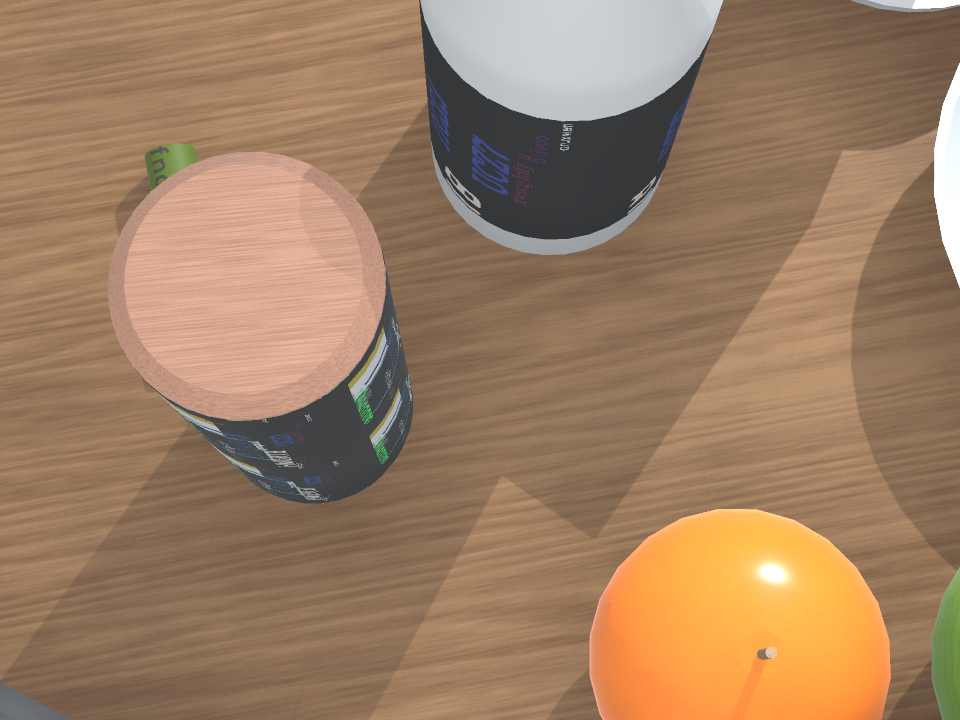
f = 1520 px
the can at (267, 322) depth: 11.2 inches.
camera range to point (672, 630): 13.5 inches.
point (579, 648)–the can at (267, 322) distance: 6.3 inches.
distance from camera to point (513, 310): 16.6 inches.
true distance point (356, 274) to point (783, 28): 8.2 inches.
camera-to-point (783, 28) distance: 17.4 inches.
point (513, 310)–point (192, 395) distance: 6.1 inches.
